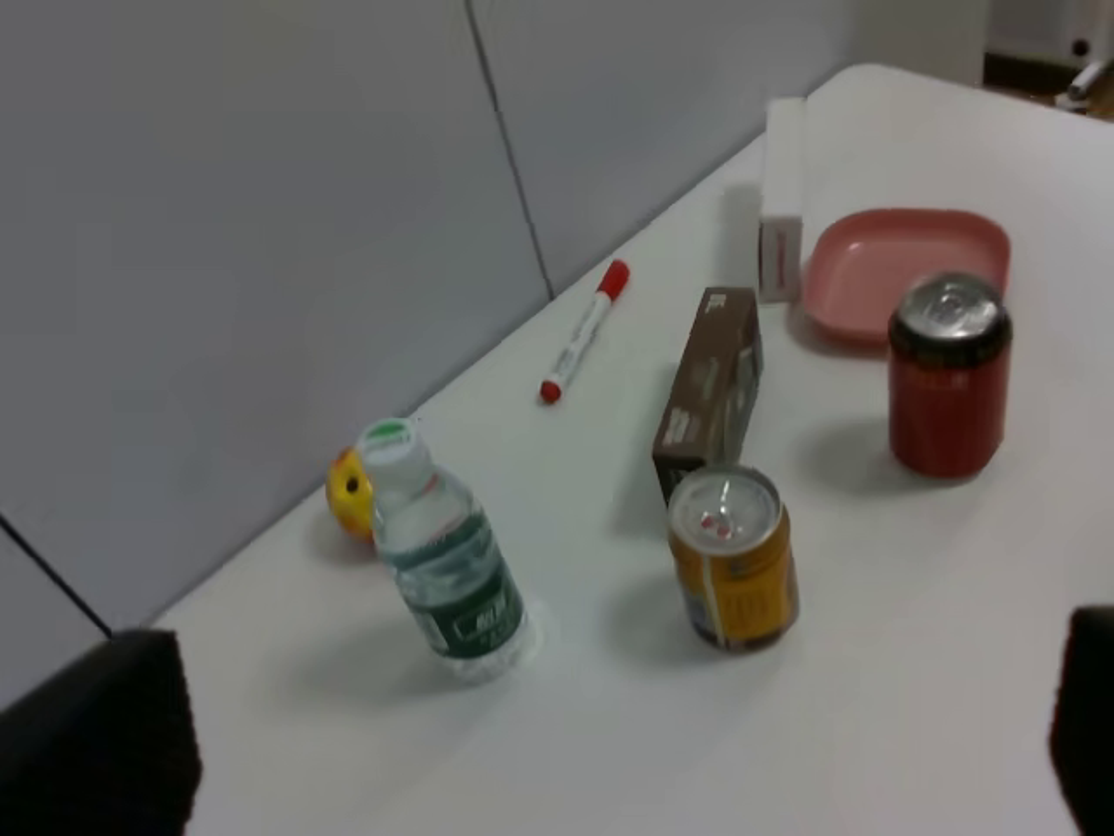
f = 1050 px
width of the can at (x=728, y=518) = 5 cm
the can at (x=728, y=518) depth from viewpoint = 45 cm
